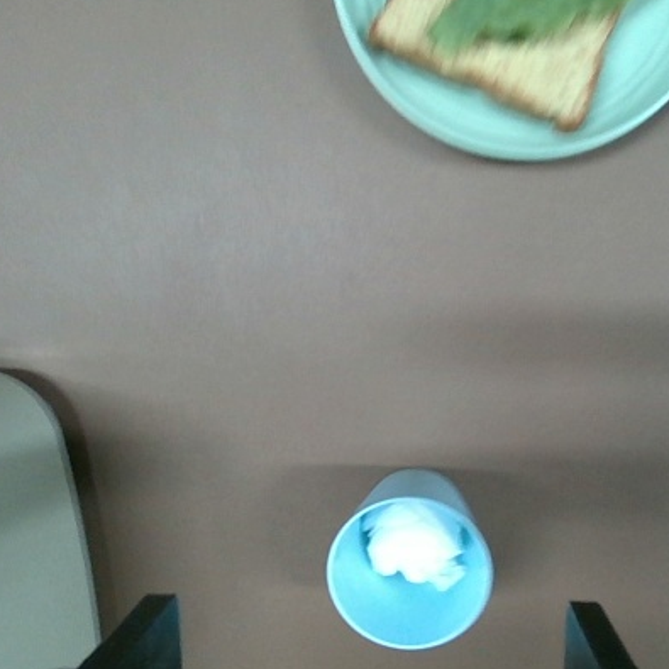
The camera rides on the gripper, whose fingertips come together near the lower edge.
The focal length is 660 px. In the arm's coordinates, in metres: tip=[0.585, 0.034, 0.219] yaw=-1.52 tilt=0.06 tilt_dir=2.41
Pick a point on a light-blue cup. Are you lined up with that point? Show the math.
Light-blue cup: pixel (400, 613)
Going straight down, the gripper lands at: (412, 447)
Error right in the picture: about -0.006 m
Error up in the picture: about -0.076 m
Picture right, in the arm's axes = (cos(yaw), sin(yaw)) = (cos(-1.52), sin(-1.52)) = (0.051, -0.999)
Picture up, in the arm's axes = (-sin(yaw), cos(yaw)) = (0.999, 0.051)
Move = error right * picture right + error up * picture up = -0.006 * (0.051, -0.999) + (-0.076) * (0.999, 0.051) = (-0.076, 0.002) m
Goal = tip + move = (0.585, 0.034) + (-0.076, 0.002) = (0.509, 0.036) m
Distance to move = sqrt((-0.076)^2 + 0.002^2) = 0.076 m
Lined up (within 0.02 m)? 0.076 >= 0.02, so no
